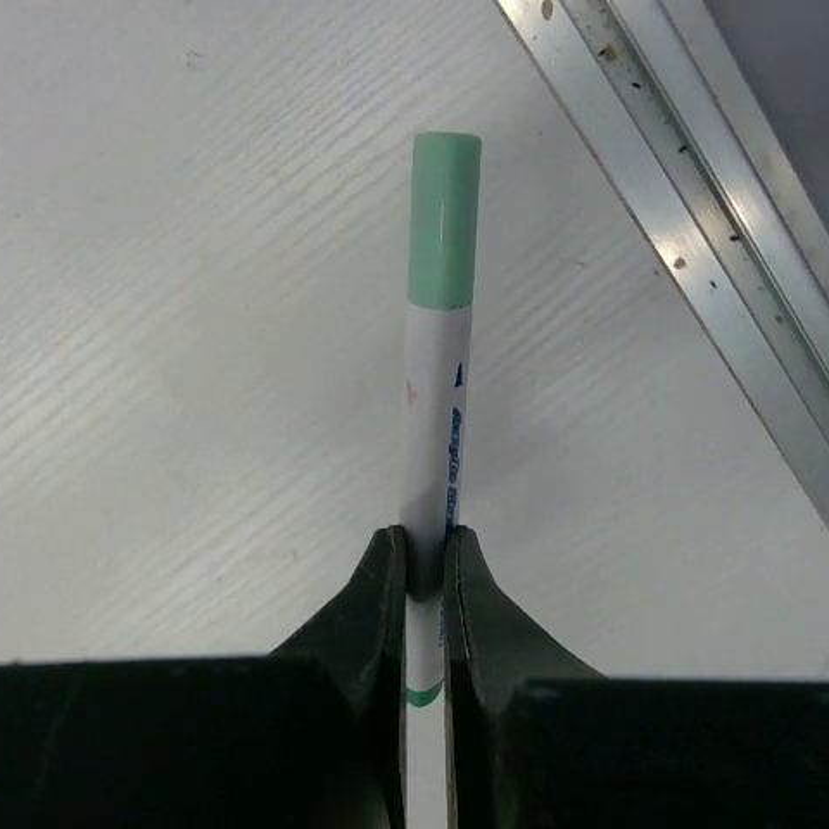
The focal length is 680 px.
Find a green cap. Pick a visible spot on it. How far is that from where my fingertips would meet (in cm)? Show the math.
Where the fingertips would meet: at (425, 507), depth ≈ 14.9 cm
Green cap: at (446, 156), depth ≈ 11.5 cm
Ahead = object depth − fingertip depth = 11.5 − 14.9 = -3.4 cm
Right of the fingertips ≈ 0.4 cm
Down from the fingertips ≈ -6.4 cm
Straight-line distance = √(ahead² + right² + down²) = √((-3.4)² + 0.4² + (-6.4)²) = 7.3 cm
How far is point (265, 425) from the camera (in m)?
0.19
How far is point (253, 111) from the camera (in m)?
0.16
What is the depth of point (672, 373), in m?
0.18
